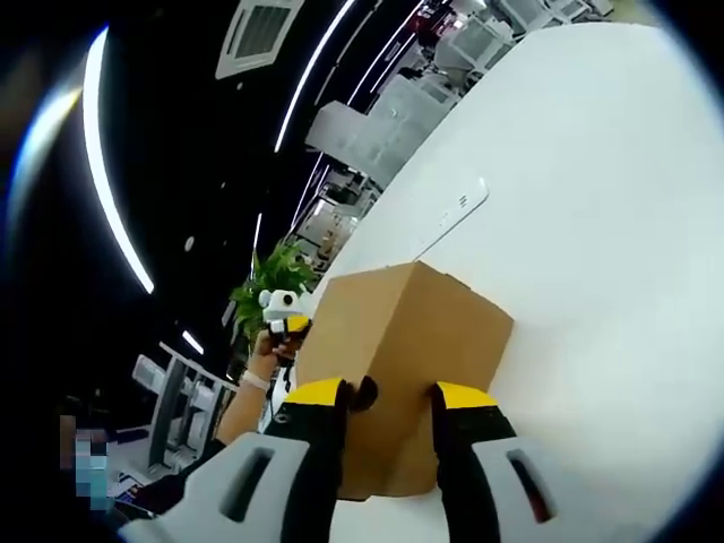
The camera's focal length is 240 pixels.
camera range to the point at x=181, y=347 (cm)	288.6
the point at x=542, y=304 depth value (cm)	13.5
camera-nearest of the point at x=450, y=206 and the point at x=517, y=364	point at x=517, y=364
